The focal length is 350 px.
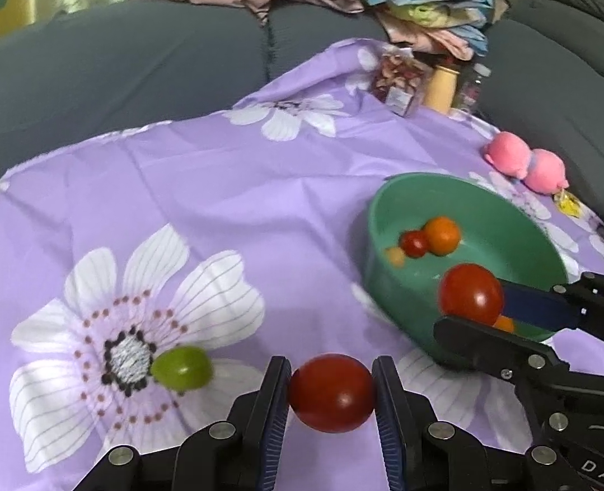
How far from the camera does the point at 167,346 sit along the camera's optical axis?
0.24 meters

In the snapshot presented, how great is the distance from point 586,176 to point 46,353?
0.93 m

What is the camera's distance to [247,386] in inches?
9.46

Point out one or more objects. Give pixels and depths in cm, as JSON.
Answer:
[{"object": "green fruit", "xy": [182, 368], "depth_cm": 21.8}, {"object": "dark red tomato", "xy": [331, 392], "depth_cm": 9.9}, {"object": "pink plush toy", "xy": [525, 162], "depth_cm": 54.2}, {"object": "snack packet", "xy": [399, 80], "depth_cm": 60.6}]

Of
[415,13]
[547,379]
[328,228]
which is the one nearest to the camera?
[547,379]

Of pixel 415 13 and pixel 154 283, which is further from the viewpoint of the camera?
pixel 415 13

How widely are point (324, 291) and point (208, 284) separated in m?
0.10

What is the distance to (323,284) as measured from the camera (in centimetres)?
28.4

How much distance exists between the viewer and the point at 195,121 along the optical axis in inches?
20.05

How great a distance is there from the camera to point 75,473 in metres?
0.15

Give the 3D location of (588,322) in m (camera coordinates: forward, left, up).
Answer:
(0.120, -0.137, -0.034)

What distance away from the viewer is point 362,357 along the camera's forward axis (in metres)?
0.24

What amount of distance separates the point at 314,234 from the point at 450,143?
0.43m

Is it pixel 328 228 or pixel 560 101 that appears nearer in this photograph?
pixel 328 228

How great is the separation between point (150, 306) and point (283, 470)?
15.6 centimetres

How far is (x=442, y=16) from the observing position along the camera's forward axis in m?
0.60

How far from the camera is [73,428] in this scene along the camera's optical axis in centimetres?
18.0

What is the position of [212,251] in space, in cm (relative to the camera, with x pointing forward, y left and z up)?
(29.1, 7.7, -0.4)
